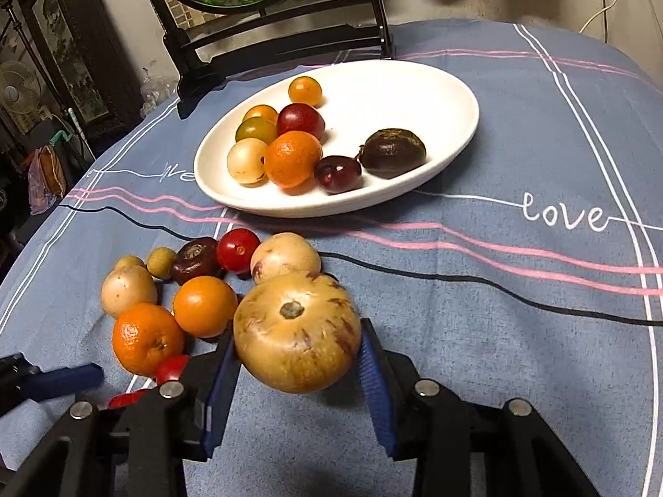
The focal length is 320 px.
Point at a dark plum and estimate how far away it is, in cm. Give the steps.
Position in the image: (335, 173)
Edge pixels: (314, 174), (361, 174)
Span in pixels = 361 - 314 = 47 px
Physical span ≈ 3.2 cm
Distance from the camera = focal length × physical span / span in pixels = 320 × 3.2 / 47 = 21.8 cm
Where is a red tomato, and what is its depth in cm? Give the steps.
Position in the image: (236, 248)
Edge pixels: (228, 270), (245, 228)
Span in pixels = √((245 - 228)² + (270 - 228)²) = 45 px
Physical span ≈ 2.9 cm
Distance from the camera = focal length × physical span / span in pixels = 320 × 2.9 / 45 = 20.6 cm
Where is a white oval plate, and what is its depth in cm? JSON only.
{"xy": [370, 97], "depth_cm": 30.7}
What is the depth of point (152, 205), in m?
0.310
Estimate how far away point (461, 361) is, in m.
0.130
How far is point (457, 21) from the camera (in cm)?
41.8
